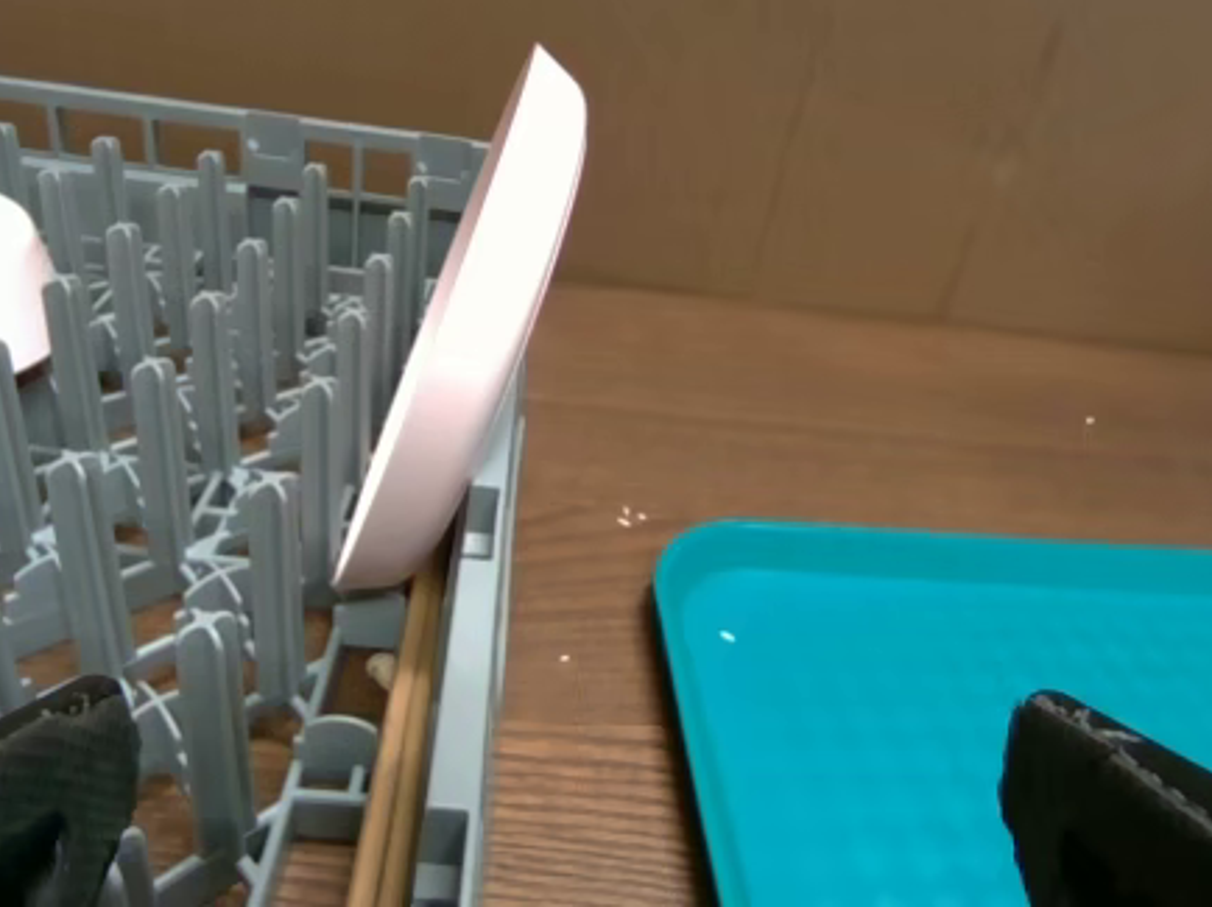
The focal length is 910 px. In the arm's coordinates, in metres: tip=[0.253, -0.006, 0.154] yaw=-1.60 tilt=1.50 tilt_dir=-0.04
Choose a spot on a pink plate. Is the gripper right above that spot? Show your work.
Pink plate: pixel (470, 344)
Spot straight below the gripper: below the image
Error right in the image ≈ -0.022 m
Error up in the image ≈ 0.138 m
Image right, in the arm's axes = (cos(yaw), sin(yaw)) = (cos(-1.60), sin(-1.60)) = (-0.029, -1.000)
Image up, in the arm's axes = (-sin(yaw), cos(yaw)) = (1.000, -0.029)
Move = error right × image right + error up × image up = -0.022 × (-0.029, -1.000) + 0.138 × (1.000, -0.029) = (0.139, 0.018) m
Goal = tip + move = (0.253, -0.006) + (0.139, 0.018) = (0.392, 0.012) m
Length of the move = √(0.139² + 0.018²) = 0.140 m
Lined up (within 0.02 m)? 0.140 ≥ 0.02, so no
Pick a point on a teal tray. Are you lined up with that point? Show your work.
Teal tray: pixel (861, 640)
Spot straight below the gripper: below the image
Error right in the image ≈ 0.137 m
Error up in the image ≈ 0.193 m
Image right, in the arm's axes = (cos(yaw), sin(yaw)) = (cos(-1.60), sin(-1.60)) = (-0.029, -1.000)
Image up, in the arm's axes = (-sin(yaw), cos(yaw)) = (1.000, -0.029)
Move = error right × image right + error up × image up = 0.137 × (-0.029, -1.000) + 0.193 × (1.000, -0.029) = (0.189, -0.143) m
Goal = tip + move = (0.253, -0.006) + (0.189, -0.143) = (0.442, -0.149) m
Length of the move = √(0.189² + (-0.143)²) = 0.237 m
Lined up (within 0.02 m)? 0.237 ≥ 0.02, so no
